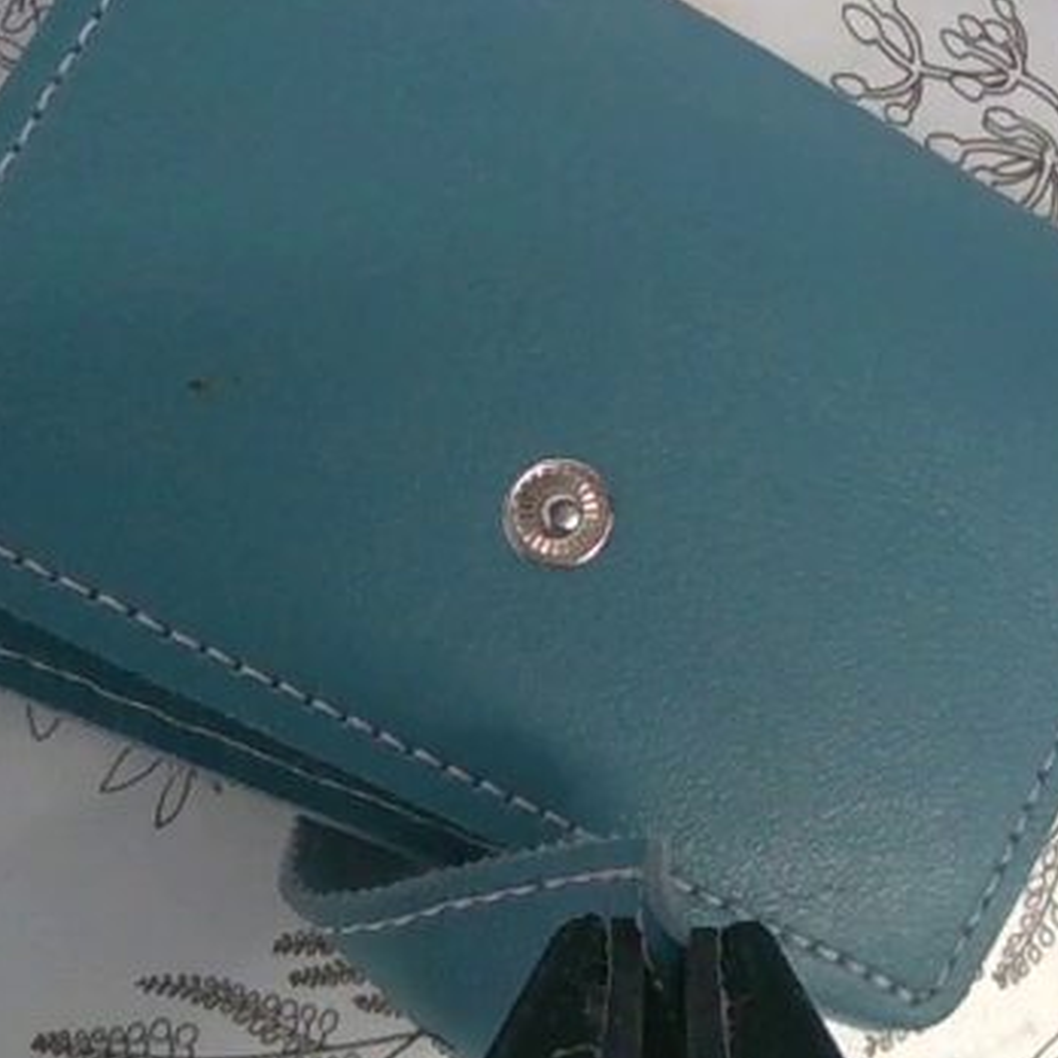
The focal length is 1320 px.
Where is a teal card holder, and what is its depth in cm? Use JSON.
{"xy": [536, 372], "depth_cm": 10.5}
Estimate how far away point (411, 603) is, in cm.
10.3
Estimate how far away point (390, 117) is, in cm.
10.3
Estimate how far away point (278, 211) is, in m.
0.100
